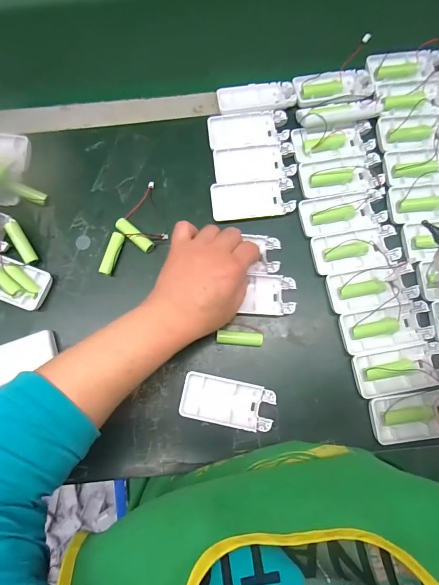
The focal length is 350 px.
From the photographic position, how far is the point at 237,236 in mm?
355

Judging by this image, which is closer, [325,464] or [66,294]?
[325,464]

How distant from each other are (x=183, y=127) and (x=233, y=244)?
18.7 cm

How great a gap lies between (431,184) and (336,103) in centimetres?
15.0

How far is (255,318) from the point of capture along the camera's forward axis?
1.281 feet

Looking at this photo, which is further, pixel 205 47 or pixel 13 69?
pixel 205 47

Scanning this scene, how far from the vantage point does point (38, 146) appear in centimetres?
42.3

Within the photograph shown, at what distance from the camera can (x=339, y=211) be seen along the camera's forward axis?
40.2 cm

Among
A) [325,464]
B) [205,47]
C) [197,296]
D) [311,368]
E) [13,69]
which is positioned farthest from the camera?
[205,47]

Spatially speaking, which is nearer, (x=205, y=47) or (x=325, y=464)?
(x=325, y=464)

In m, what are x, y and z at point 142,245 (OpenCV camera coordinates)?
(-0.087, -0.052, 0.396)

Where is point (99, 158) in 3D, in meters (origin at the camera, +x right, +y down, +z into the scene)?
(-0.146, -0.163, 0.430)

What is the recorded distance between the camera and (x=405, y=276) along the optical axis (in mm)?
387

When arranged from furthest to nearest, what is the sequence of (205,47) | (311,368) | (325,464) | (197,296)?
(205,47) > (311,368) > (197,296) > (325,464)

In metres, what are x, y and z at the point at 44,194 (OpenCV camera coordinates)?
(-0.204, -0.114, 0.411)

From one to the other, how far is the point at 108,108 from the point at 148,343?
1.079 feet

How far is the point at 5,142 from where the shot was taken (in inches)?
16.40

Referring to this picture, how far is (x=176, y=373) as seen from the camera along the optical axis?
38.0cm

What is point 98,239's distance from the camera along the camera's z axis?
41.3cm

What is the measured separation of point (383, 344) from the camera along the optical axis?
374mm

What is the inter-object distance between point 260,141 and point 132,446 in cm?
37.7

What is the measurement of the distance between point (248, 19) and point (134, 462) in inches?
25.37

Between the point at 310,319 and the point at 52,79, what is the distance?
0.507m
